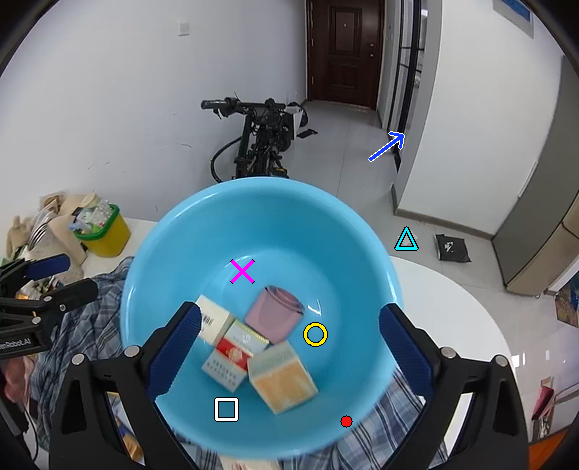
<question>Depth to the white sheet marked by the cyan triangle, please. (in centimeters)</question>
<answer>roughly 123.7cm</answer>
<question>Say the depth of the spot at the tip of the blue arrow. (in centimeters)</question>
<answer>roughly 179.6cm</answer>
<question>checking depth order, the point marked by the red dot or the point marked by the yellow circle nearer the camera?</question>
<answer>the point marked by the red dot</answer>
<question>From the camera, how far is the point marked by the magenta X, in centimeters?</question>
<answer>roughly 31.1cm</answer>
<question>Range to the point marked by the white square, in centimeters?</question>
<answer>roughly 18.7cm</answer>
